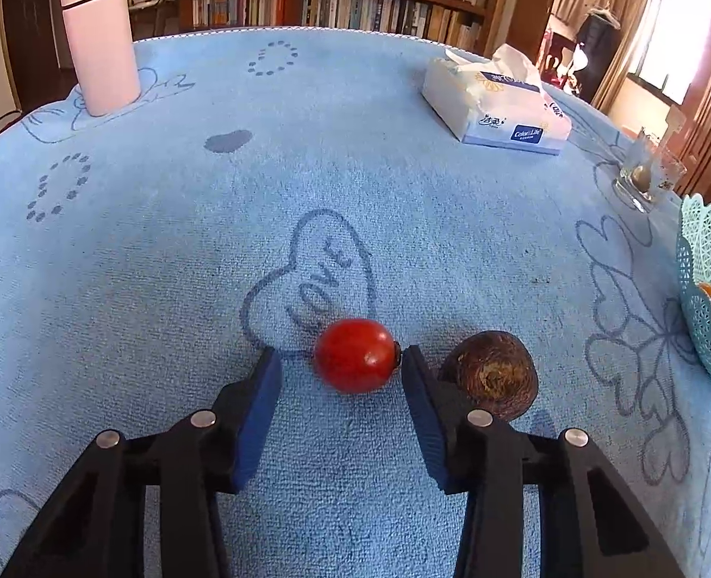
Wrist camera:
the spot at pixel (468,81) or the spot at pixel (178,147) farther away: spot at pixel (468,81)
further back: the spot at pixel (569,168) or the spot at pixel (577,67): spot at pixel (577,67)
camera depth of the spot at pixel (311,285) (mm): 149
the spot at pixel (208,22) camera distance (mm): 1229
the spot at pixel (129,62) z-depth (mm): 210
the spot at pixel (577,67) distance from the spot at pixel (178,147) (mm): 3167
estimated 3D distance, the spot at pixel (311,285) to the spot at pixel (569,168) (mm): 274
